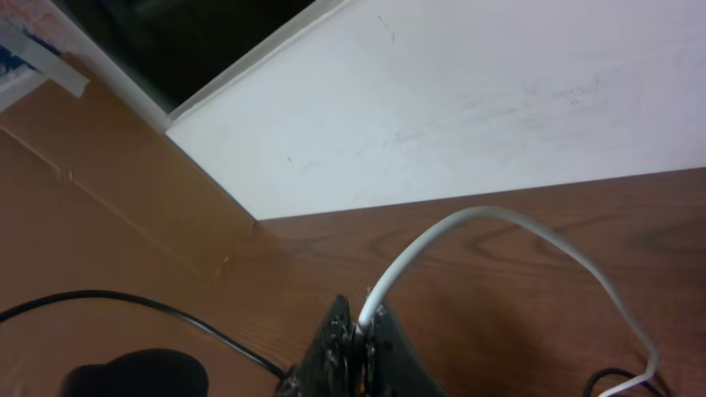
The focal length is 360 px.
**Are the camera and the white panel at <496, 99> separated by more than 10 inches? True or false?**
True.

**Give the depth of the brown cardboard box at <98, 176> relative to the camera. Answer in inches. Digits only.**
32.0

**What is the Euclidean distance between the brown cardboard box at <98, 176> and the surface at <584, 107> in inches? Digits only.**
37.0

**What's the distance from my viewpoint to the surface at <305, 326> in inches? Digits only.**
24.0

**What distance separates the white panel at <496, 99> from the surface at <305, 326> in inches? Digits only.**
18.1

**which one is more distant the surface at <584, 107> or the surface at <169, 208>**
surface at <169, 208>

**How far would I have to move to get from the surface at <507, 258> to the surface at <223, 193> in a straight line in inches? Digits only.**
31.1

